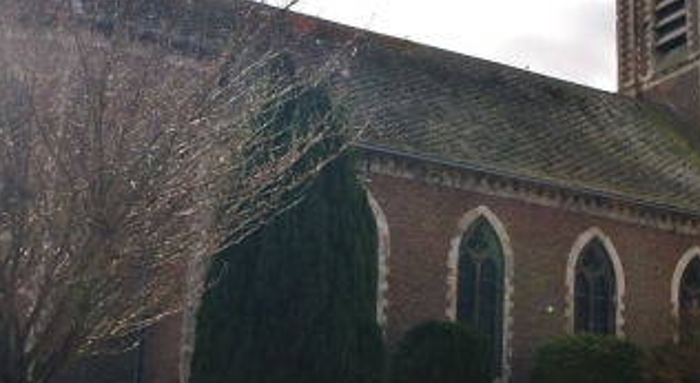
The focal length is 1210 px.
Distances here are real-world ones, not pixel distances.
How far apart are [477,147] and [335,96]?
10.6 metres

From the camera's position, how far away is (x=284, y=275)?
1729 centimetres

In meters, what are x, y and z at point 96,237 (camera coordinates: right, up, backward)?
(-2.15, -0.39, -10.38)

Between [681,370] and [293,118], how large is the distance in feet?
36.9

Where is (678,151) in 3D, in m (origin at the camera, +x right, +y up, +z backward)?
(9.05, 1.10, -32.88)

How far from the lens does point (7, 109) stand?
10.6 metres

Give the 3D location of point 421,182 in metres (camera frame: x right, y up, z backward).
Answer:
(1.50, 0.19, -25.04)

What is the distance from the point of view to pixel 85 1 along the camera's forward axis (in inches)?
549

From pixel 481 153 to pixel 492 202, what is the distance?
48.4 inches

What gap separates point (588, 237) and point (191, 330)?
10.1 meters

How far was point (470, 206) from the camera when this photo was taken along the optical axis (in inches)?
1014

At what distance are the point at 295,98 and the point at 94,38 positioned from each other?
5486mm

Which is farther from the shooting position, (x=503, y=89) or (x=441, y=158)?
(x=503, y=89)

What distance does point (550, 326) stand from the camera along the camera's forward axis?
26.5 meters

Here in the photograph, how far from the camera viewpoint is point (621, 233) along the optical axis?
1103 inches

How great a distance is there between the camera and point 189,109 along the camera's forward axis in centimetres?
1092

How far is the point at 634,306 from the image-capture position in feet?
91.1

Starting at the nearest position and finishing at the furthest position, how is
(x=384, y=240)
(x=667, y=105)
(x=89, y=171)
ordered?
(x=89, y=171), (x=384, y=240), (x=667, y=105)

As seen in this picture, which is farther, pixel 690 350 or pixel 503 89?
pixel 503 89

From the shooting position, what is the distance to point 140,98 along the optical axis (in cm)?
1065

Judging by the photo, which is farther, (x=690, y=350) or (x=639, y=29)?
(x=639, y=29)

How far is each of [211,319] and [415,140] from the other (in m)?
9.26

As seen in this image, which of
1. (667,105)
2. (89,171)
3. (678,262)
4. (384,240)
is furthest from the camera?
(667,105)
